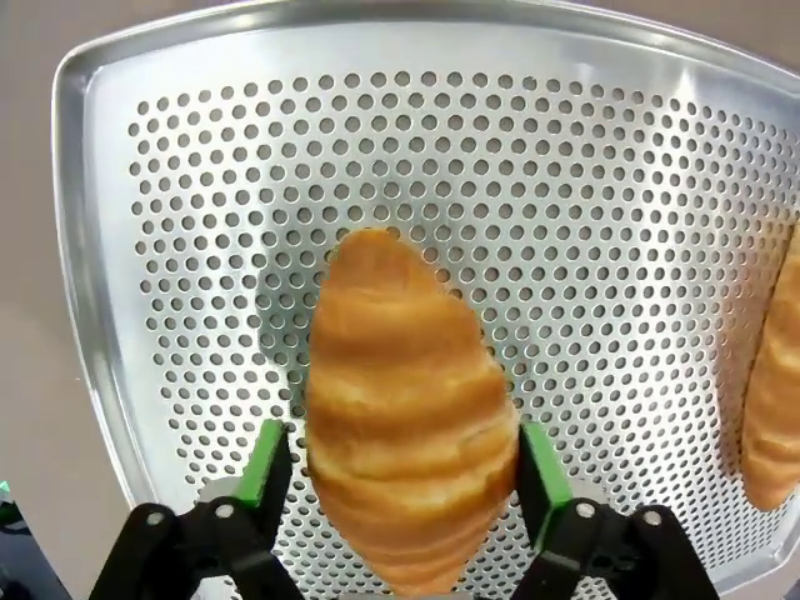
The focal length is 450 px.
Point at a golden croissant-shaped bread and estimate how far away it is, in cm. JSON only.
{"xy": [413, 425], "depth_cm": 11.5}
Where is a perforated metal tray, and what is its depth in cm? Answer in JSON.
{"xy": [590, 165], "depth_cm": 13.6}
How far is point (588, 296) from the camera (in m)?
0.151
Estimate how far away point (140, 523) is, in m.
0.081
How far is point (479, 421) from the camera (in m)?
0.120
